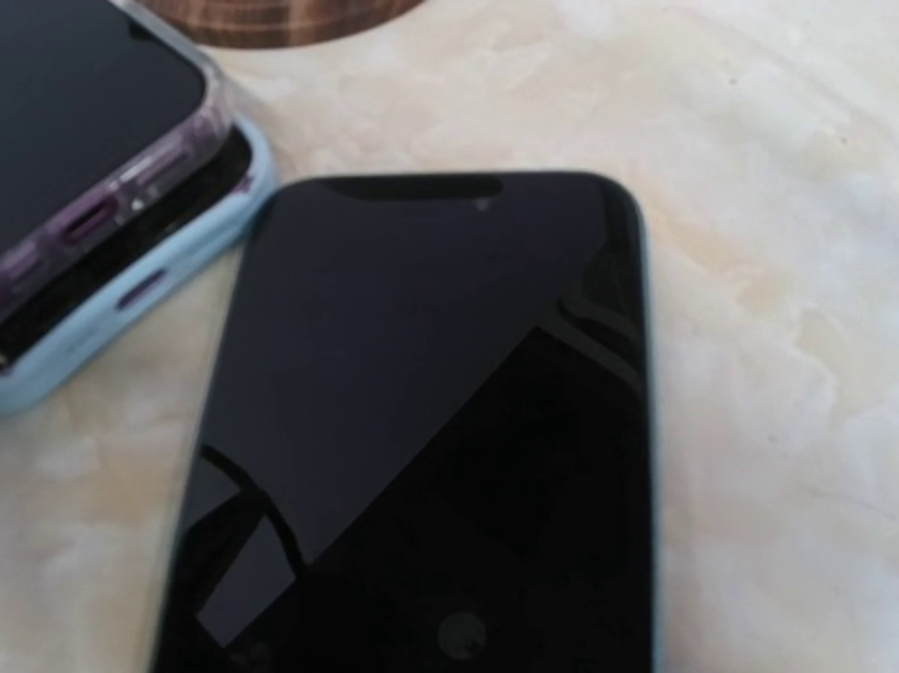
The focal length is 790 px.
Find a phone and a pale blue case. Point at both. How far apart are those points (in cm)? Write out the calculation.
Phone: pixel (413, 533), depth ≈ 11.4 cm
Pale blue case: pixel (5, 393), depth ≈ 12.6 cm
Gap in the image plane ≈ 7.2 cm
Depth gap = 12.6 − 11.4 = 1.2 cm
Straight-line distance = √(gap in the image plane² + depth gap²) = √(7.2² + 1.2²) = 7.3 cm
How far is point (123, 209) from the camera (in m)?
0.132
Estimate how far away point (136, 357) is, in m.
0.138
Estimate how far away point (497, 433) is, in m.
0.122
